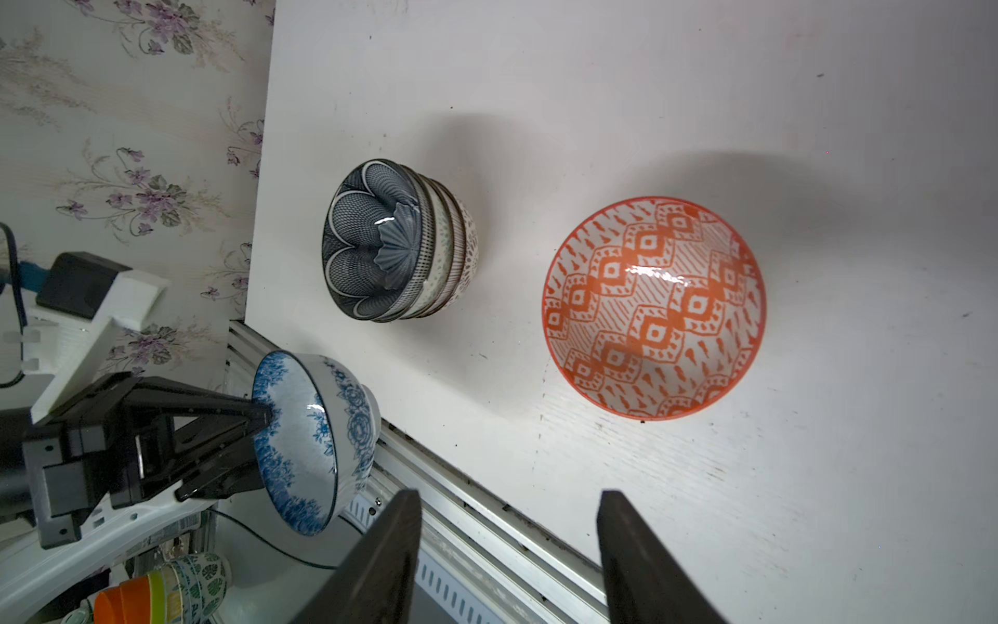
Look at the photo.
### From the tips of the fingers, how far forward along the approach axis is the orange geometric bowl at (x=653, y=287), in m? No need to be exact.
0.16

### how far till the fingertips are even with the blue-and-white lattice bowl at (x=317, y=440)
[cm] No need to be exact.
14

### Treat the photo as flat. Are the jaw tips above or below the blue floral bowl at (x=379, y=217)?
below

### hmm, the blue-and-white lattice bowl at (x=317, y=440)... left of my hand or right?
left

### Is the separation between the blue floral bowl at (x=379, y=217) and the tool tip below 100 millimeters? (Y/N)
N

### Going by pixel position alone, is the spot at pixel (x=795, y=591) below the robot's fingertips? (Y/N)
Y

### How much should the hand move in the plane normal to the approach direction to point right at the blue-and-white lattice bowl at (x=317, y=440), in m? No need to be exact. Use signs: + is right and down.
-0.15, +0.13

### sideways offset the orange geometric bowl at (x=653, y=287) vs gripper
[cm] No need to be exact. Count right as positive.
+10

